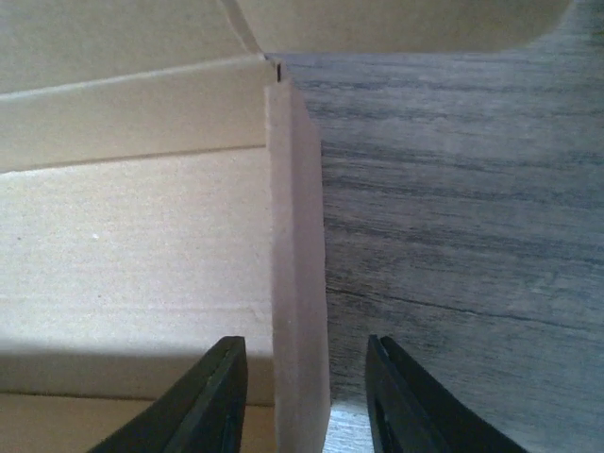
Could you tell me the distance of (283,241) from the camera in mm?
76

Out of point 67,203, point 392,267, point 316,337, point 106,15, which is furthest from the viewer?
point 67,203

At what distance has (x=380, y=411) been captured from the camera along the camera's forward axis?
86 mm

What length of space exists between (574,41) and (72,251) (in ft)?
0.616

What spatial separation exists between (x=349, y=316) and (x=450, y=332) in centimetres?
3.2

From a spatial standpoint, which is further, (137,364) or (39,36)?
(137,364)

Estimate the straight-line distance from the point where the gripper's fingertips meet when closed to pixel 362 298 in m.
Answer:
0.034

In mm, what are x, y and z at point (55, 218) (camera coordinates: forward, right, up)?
(146, -98, 3)

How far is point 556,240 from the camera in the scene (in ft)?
0.361

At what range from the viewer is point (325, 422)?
0.365 feet

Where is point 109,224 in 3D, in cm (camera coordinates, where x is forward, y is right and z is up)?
(14.1, -7.3, 0.1)

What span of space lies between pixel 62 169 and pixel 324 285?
114 mm

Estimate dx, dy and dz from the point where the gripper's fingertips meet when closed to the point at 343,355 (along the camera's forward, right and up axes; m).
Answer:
(0.027, 0.013, -0.008)

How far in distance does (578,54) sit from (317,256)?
10.0 cm

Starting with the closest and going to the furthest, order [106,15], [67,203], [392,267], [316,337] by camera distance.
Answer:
[106,15], [316,337], [392,267], [67,203]

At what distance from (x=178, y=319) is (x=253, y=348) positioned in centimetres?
3.0

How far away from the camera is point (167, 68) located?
0.257ft

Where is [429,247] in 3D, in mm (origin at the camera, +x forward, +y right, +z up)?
(117, 41, -7)

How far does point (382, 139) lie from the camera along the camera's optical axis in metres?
0.121

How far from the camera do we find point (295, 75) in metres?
0.127

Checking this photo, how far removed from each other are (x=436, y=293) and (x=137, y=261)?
107 millimetres

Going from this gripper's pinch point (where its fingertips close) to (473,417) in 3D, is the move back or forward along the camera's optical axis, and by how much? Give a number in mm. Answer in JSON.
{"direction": "back", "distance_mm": 38}

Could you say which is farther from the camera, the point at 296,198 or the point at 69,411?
the point at 69,411

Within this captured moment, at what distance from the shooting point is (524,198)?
4.42 inches

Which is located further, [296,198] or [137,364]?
[137,364]

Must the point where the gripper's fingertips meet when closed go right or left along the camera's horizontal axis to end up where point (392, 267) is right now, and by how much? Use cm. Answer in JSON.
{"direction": "right", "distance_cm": 2.8}

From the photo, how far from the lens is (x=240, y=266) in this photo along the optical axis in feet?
0.426
